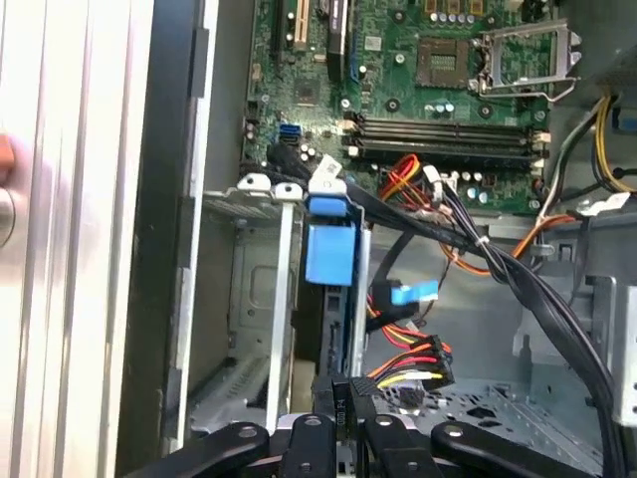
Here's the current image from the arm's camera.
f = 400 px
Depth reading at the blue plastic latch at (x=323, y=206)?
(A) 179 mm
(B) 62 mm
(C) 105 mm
A
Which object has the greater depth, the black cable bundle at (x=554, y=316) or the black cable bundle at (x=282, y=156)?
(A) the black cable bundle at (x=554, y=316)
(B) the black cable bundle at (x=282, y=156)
B
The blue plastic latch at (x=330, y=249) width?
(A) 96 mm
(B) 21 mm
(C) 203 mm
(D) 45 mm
B
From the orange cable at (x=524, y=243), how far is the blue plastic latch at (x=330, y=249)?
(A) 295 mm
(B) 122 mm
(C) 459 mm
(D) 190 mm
D
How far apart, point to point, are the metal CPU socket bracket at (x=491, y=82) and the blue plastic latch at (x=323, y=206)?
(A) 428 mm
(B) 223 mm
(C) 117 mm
B
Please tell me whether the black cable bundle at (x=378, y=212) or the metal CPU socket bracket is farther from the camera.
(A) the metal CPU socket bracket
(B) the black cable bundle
A
